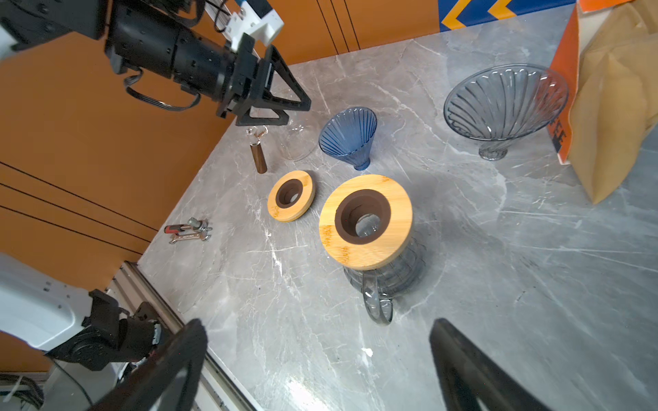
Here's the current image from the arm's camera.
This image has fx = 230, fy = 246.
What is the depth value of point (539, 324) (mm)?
It's about 221mm away.

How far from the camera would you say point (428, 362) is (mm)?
Looks like 245mm.

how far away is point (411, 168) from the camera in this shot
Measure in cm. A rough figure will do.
It's roughly 37cm from the lens.

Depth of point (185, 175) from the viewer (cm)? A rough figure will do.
Its depth is about 72cm.

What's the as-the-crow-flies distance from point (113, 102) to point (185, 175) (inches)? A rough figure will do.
9in

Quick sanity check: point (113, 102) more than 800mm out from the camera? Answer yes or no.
no

